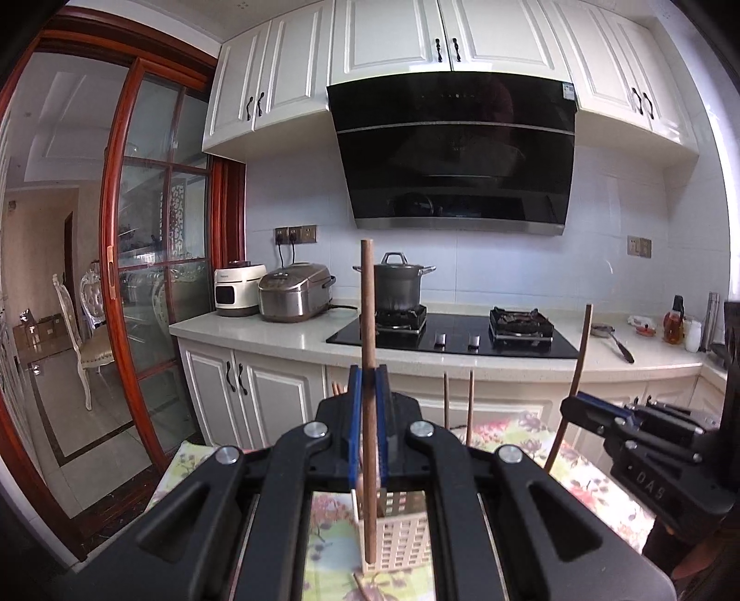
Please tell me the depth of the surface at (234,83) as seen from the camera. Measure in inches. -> about 38.4in
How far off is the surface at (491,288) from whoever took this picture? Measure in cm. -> about 118.7cm
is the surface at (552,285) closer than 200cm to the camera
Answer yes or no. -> yes
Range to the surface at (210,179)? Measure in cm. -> about 133.2cm
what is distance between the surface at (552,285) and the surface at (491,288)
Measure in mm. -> about 297mm
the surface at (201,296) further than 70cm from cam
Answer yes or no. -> yes
